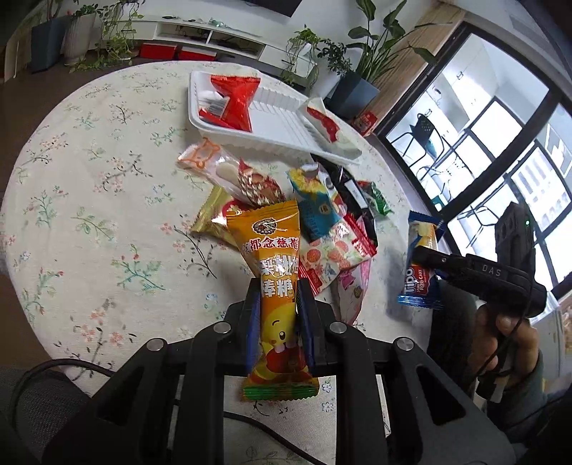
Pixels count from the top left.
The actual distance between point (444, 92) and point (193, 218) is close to 328 cm.
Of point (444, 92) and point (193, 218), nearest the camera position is point (193, 218).
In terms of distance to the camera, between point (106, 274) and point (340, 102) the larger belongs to point (340, 102).
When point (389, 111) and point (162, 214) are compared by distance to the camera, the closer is point (162, 214).
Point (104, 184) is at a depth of 15 cm.
